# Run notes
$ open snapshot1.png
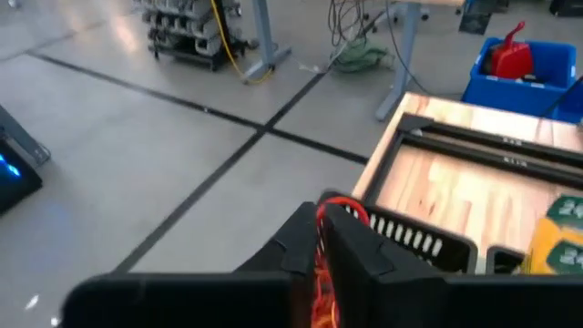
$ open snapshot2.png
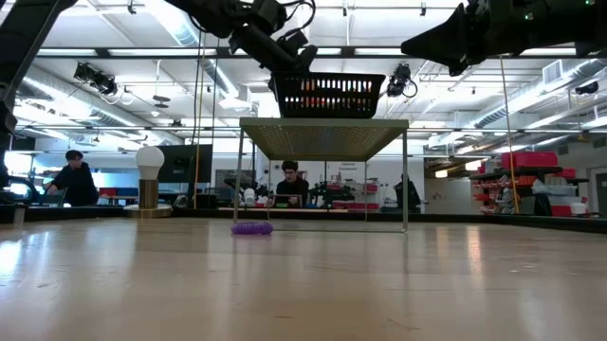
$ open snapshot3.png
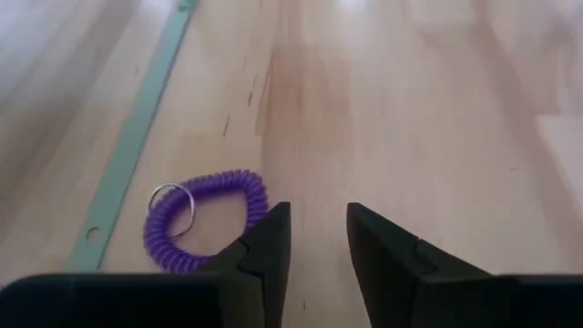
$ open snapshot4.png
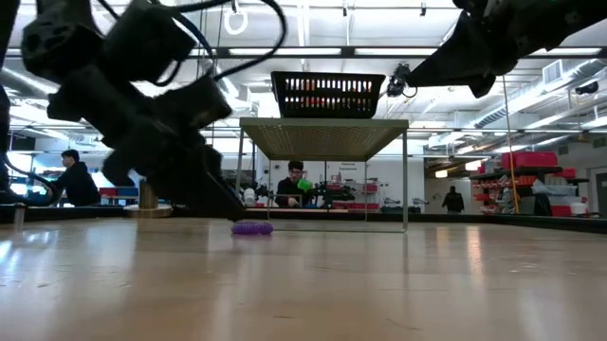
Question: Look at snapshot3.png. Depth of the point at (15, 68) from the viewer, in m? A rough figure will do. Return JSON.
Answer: {"estimate_m": 0.2}

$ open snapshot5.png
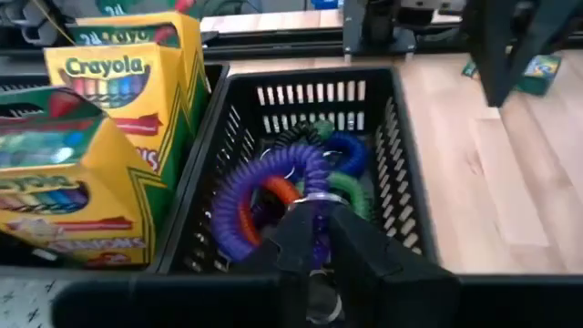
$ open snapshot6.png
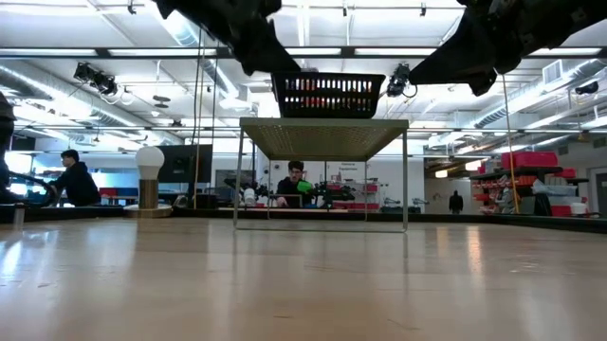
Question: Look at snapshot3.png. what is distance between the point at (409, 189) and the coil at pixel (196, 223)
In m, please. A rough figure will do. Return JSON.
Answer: {"estimate_m": 0.1}

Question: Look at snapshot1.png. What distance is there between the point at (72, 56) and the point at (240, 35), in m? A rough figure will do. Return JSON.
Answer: {"estimate_m": 2.1}

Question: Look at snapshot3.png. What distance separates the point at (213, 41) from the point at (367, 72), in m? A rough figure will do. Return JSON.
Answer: {"estimate_m": 0.1}

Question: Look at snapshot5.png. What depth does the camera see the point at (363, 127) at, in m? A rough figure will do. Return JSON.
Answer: {"estimate_m": 0.2}

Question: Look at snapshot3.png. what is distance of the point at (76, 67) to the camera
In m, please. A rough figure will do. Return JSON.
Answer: {"estimate_m": 0.2}

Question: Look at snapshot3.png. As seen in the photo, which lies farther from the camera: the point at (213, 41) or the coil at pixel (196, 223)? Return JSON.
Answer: {"estimate": "point at (213, 41)"}

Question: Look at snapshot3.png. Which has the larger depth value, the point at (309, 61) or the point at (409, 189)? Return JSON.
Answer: {"estimate": "point at (309, 61)"}

